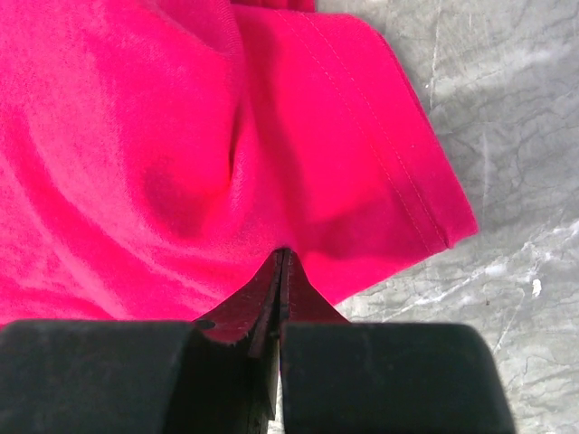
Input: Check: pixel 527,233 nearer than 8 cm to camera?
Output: no
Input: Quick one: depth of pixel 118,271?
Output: approx. 16.5 cm
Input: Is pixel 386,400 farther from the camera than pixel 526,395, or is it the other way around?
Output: pixel 526,395
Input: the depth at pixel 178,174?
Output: approx. 14.3 cm
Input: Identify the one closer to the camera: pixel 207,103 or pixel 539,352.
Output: pixel 207,103
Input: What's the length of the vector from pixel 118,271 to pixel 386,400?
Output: approx. 16.4 cm
